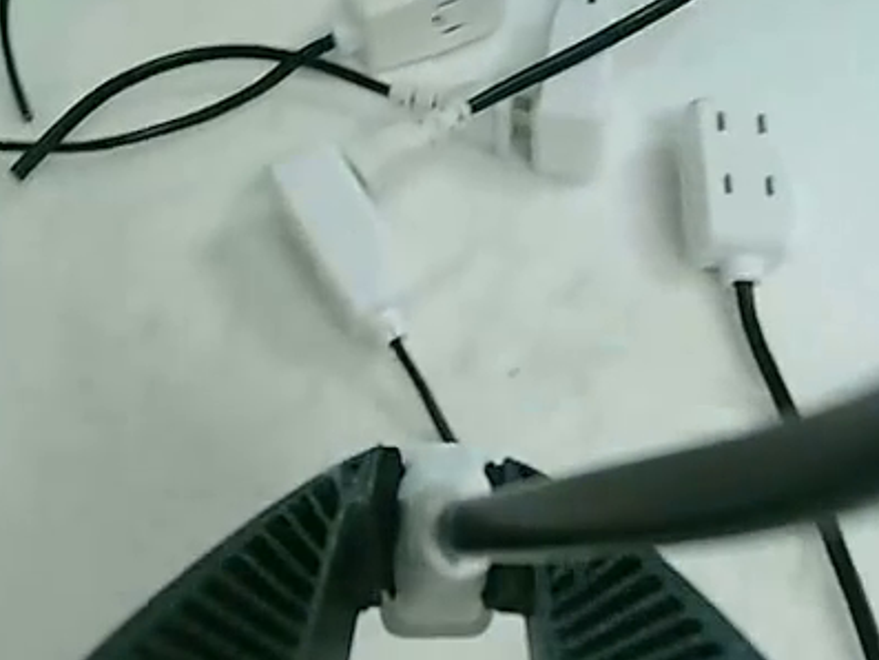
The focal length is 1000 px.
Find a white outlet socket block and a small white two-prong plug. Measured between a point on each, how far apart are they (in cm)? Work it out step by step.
White outlet socket block: pixel (736, 182), depth ≈ 27.8 cm
Small white two-prong plug: pixel (430, 557), depth ≈ 11.8 cm
Gap in the image plane ≈ 10.1 cm
Depth gap = 27.8 - 11.8 = 16.0 cm
Total distance = √(gap in the image plane² + depth gap²) = √(10.1² + 16.0²) = 18.9 cm
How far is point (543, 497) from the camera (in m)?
0.089
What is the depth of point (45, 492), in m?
0.244
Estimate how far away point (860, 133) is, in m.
0.319
